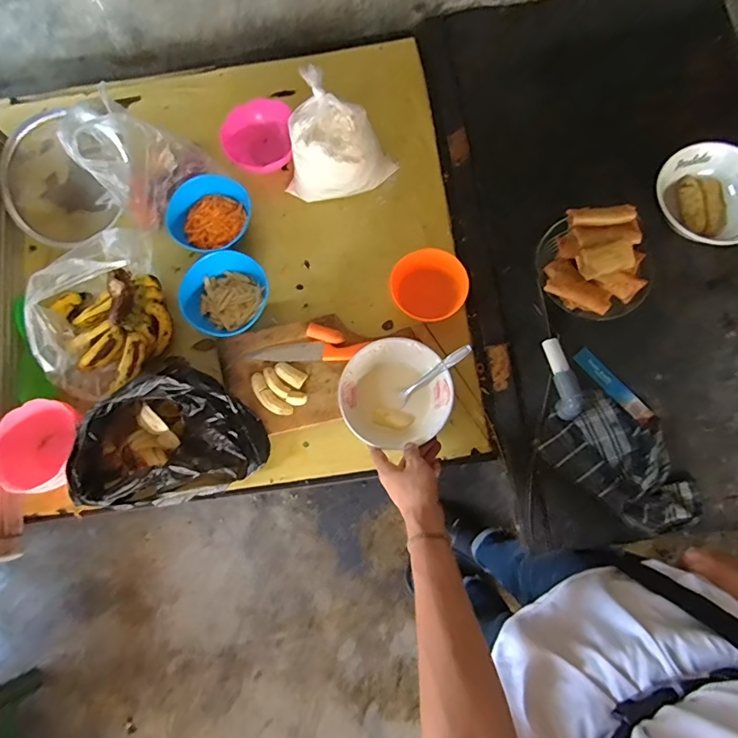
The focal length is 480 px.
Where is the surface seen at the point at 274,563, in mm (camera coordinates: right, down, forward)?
(-288, 597, 1473)

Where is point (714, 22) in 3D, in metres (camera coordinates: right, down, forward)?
(0.652, -0.654, 0.907)

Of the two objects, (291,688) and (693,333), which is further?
(291,688)

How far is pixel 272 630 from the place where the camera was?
1.422 metres

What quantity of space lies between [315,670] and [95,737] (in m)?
0.622

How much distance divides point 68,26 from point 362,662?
1633 mm

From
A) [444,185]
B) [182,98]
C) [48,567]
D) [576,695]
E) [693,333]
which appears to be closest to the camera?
[576,695]

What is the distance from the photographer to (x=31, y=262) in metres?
0.863

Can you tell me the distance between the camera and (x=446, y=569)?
48.4 cm

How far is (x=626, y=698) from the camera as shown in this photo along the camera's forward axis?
15.53 inches

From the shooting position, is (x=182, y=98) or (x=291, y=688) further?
(x=291, y=688)

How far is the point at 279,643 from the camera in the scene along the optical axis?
1407 millimetres

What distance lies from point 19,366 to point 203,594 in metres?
0.995

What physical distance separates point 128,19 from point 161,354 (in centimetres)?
63.6

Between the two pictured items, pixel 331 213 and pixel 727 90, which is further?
pixel 727 90

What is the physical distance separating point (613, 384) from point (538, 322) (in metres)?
0.142

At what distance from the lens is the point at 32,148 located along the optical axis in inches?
36.59

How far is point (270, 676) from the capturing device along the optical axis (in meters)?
1.383

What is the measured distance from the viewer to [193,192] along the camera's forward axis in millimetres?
785

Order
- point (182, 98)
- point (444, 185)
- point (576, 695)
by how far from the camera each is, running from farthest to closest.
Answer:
point (182, 98) → point (444, 185) → point (576, 695)

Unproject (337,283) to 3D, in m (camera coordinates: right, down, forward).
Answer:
(-0.053, -0.142, 0.801)

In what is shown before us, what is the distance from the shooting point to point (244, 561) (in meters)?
1.488

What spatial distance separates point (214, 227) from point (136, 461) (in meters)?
0.394
